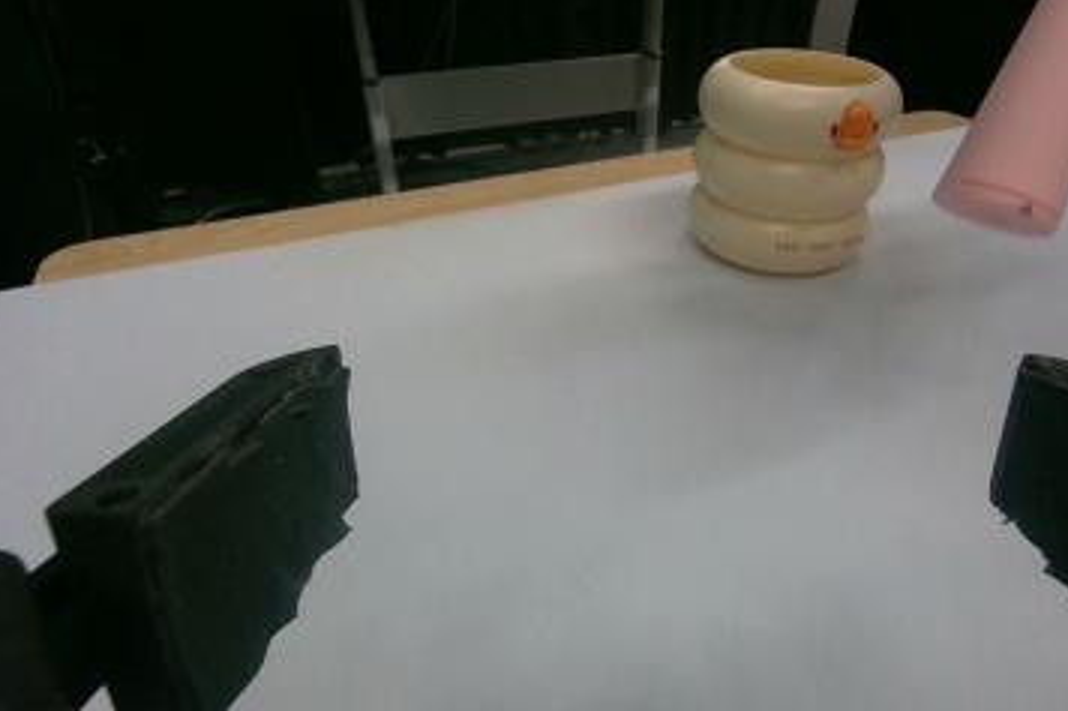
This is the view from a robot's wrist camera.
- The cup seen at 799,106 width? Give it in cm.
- 9.6 centimeters
